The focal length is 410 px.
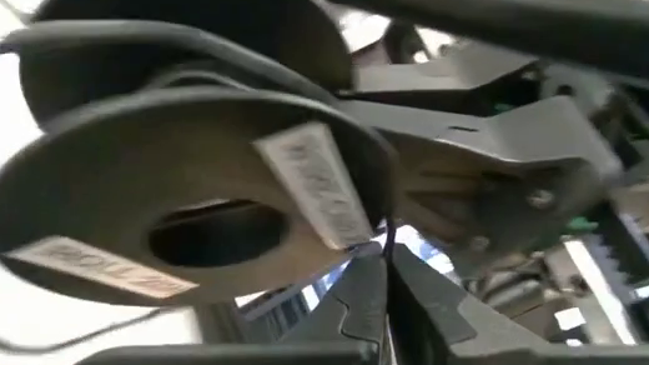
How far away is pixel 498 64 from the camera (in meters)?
0.112

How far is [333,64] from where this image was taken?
8.7cm

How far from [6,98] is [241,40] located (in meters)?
0.300

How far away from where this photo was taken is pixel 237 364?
0.034 m

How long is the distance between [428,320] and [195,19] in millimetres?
65

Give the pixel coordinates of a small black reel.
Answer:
(190, 201)

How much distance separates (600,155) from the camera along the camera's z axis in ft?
0.311

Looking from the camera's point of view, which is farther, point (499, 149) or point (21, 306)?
point (21, 306)

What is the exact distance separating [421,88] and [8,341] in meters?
0.228

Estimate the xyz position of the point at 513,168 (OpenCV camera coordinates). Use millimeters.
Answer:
(49, -4, 101)

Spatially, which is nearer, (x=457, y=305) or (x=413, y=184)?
(x=457, y=305)

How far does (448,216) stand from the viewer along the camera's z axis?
11.8 centimetres

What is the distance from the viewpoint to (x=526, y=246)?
0.371 feet

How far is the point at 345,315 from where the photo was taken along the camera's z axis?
0.065m

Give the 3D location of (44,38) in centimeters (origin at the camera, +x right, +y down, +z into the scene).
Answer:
(-3.7, -1.9, 5.5)

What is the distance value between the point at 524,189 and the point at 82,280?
0.106m

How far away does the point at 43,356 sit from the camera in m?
0.208
